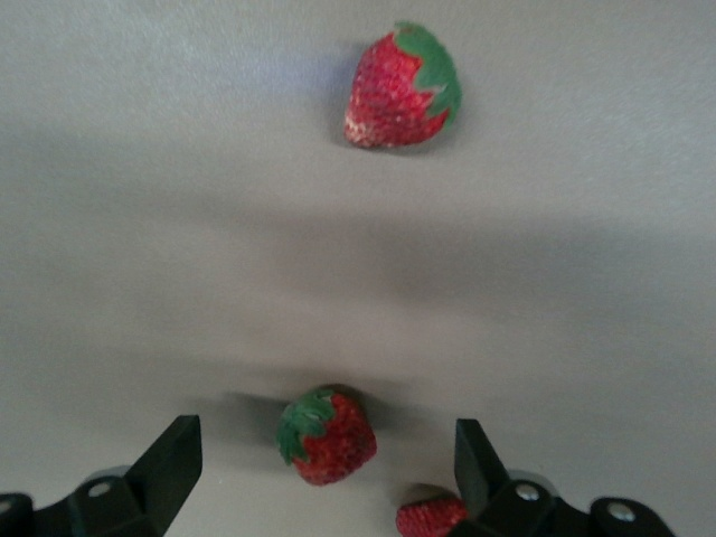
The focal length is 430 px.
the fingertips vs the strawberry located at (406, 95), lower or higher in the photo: lower
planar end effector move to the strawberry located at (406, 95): 0.9 inches right, 4.4 inches up
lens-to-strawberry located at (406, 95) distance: 4.5 inches
